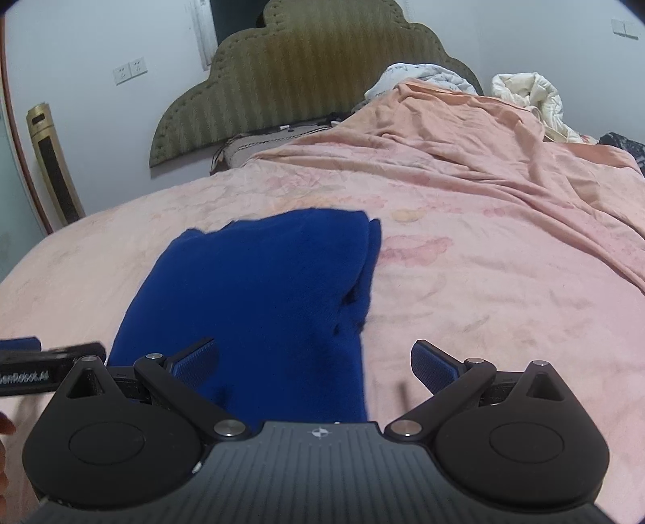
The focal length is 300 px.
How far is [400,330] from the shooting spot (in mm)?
207

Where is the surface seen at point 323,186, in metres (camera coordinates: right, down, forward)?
(0.008, -0.130, 0.458)

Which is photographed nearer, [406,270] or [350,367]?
[350,367]

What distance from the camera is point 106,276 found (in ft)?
1.172

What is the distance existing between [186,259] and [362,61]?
156.7 cm

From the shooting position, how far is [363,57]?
4.304 ft

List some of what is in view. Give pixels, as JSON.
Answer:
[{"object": "orange-pink blanket", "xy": [484, 153]}]

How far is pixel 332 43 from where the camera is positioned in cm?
122.8

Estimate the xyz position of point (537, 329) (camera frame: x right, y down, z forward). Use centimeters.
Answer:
(16.1, 4.4, 17.5)

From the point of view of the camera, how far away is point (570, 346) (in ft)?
0.505

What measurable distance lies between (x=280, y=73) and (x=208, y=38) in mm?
427

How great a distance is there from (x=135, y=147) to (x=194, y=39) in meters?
0.619

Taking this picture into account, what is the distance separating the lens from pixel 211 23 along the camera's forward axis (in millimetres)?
1042

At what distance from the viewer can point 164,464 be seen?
0.135ft

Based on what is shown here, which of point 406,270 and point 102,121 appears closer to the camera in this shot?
point 406,270

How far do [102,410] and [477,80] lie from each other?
2371 millimetres

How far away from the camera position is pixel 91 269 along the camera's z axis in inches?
15.21

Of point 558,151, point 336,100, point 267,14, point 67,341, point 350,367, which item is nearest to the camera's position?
point 350,367
